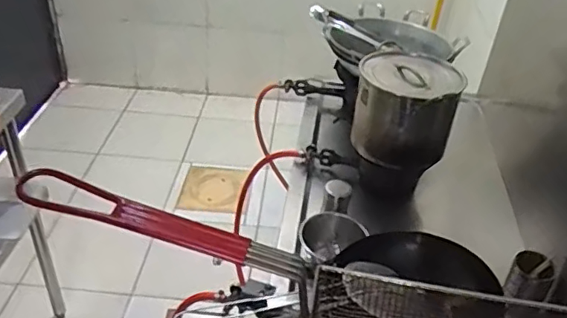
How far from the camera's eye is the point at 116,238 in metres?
1.842

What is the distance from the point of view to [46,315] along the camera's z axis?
1697 millimetres

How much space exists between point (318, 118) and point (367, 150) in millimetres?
389

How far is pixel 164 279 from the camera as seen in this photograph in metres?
1.806

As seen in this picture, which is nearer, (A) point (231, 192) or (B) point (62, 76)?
(A) point (231, 192)

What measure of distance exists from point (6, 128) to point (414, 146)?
93.7 cm

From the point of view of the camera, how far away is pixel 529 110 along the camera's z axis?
163.0cm

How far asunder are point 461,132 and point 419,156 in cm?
44.6

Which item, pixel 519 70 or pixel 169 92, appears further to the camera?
pixel 169 92

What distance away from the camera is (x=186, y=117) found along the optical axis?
2.526m

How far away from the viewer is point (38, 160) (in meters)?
2.250

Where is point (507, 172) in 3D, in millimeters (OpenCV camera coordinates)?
(647, 38, 1554)

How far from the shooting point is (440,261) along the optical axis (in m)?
0.970

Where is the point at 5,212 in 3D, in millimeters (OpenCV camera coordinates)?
(-695, 135, 1345)

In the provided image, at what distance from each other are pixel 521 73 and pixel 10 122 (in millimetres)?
1411

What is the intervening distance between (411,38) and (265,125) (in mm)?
1093

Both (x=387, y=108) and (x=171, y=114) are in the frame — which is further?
(x=171, y=114)

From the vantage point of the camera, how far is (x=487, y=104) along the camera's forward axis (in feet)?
5.467

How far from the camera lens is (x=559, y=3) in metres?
1.472

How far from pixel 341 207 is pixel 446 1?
55.12 inches

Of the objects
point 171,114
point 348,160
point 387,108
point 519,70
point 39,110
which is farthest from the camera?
point 171,114

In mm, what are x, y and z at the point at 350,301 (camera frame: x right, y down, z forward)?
(108, 231, 870)

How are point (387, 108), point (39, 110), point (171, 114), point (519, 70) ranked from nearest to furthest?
point (387, 108) < point (519, 70) < point (39, 110) < point (171, 114)
